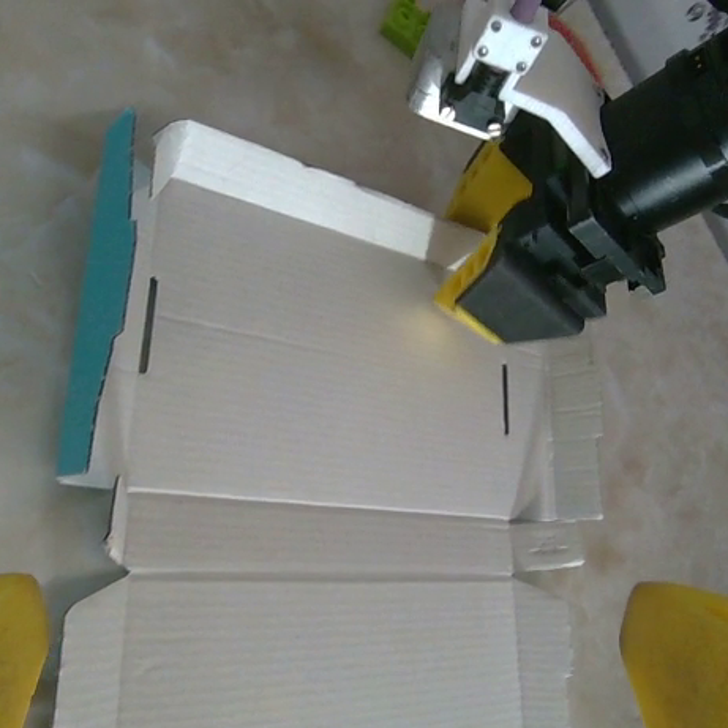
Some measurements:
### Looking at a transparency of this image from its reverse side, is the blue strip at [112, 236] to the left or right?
Right.

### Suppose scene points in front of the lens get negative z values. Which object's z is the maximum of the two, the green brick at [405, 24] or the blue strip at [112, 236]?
The blue strip.

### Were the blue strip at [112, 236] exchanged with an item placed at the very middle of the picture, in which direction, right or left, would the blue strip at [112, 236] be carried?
Right.

